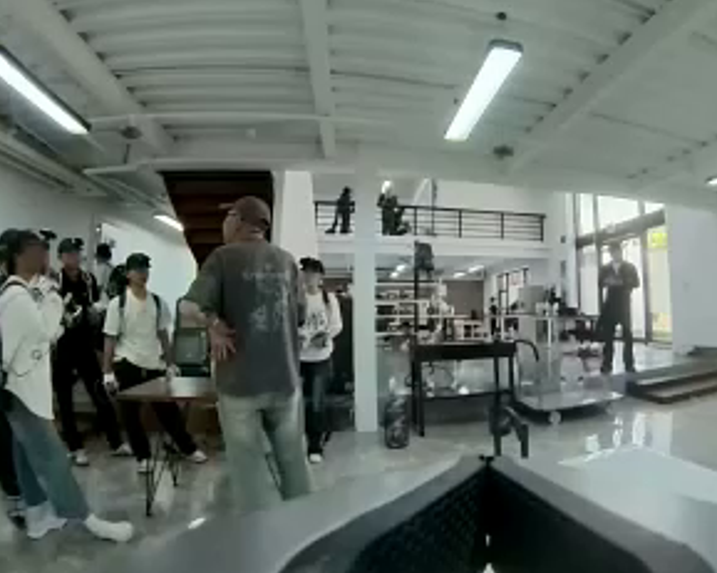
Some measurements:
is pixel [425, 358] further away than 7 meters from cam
no
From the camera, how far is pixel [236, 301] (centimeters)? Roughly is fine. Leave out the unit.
172
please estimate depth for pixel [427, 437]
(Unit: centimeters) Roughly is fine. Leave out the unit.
335
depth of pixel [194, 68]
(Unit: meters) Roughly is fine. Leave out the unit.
2.64
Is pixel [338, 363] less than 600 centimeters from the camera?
yes
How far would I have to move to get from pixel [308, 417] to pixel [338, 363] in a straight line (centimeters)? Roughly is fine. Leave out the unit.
111
